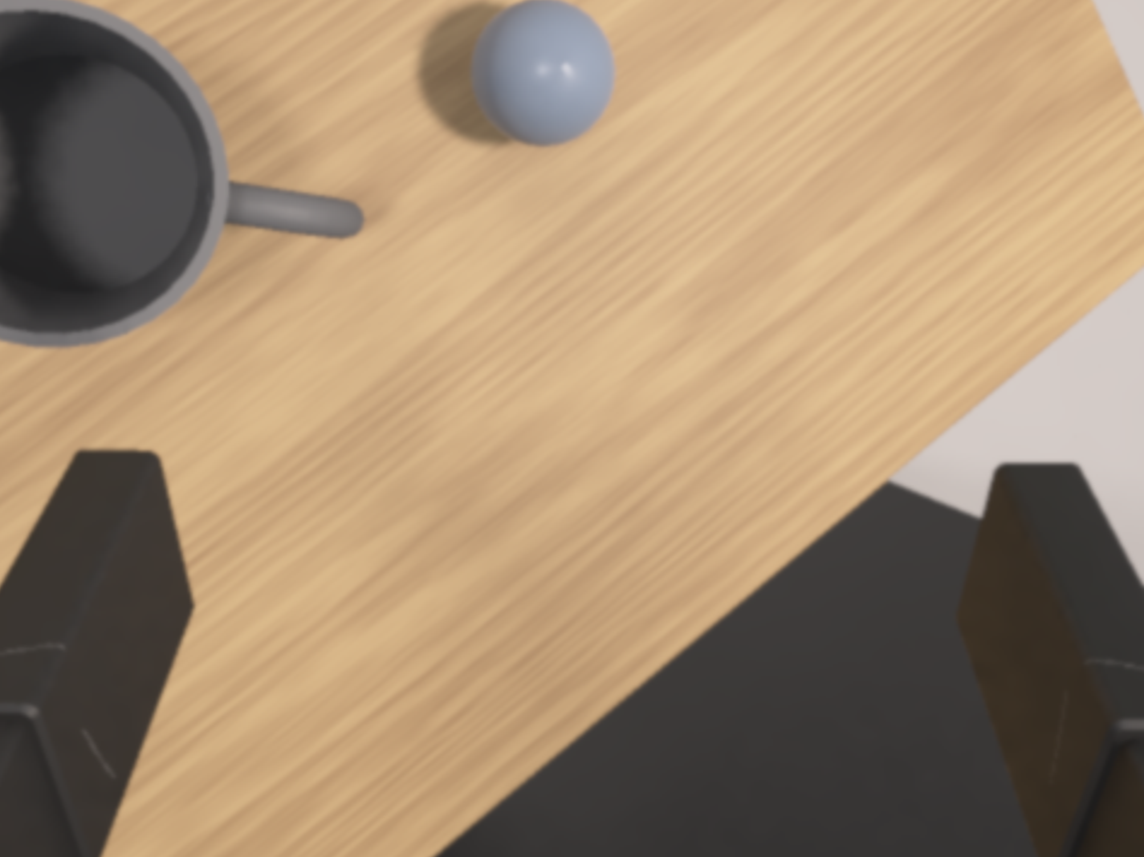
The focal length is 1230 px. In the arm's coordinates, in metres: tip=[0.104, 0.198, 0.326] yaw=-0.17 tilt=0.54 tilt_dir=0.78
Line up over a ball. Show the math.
Ball: at (543, 71)
Going straight down, the gripper lands at: (298, 303)
Error right in the image ≈ 0.064 m
Error up in the image ≈ 0.069 m
Image right, in the arm's axes = (cos(yaw), sin(yaw)) = (cos(-0.17), sin(-0.17)) = (0.986, -0.169)
Image up, in the arm's axes = (-sin(yaw), cos(yaw)) = (0.169, 0.986)
Move = error right * image right + error up * image up = 0.064 * (0.986, -0.169) + 0.069 * (0.169, 0.986) = (0.075, 0.057) m
New position = tip + move = (0.104, 0.198) + (0.075, 0.057) = (0.179, 0.255) m
Length of the move = sqrt(0.075^2 + 0.057^2) = 0.094 m
Already lined up (within 0.02 m)? 0.094 >= 0.02, so no
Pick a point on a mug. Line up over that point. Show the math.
Mug: at (54, 172)
Going straight down, the gripper lands at: (298, 303)
Error right in the image ≈ -0.066 m
Error up in the image ≈ 0.038 m
Image right, in the arm's axes = (cos(yaw), sin(yaw)) = (cos(-0.17), sin(-0.17)) = (0.986, -0.169)
Image up, in the arm's axes = (-sin(yaw), cos(yaw)) = (0.169, 0.986)
Move = error right * image right + error up * image up = -0.066 * (0.986, -0.169) + 0.038 * (0.169, 0.986) = (-0.059, 0.049) m
New position = tip + move = (0.104, 0.198) + (-0.059, 0.049) = (0.045, 0.247) m
Length of the move = sqrt((-0.059)^2 + 0.049^2) = 0.077 m
Already lined up (within 0.02 m)? 0.077 >= 0.02, so no
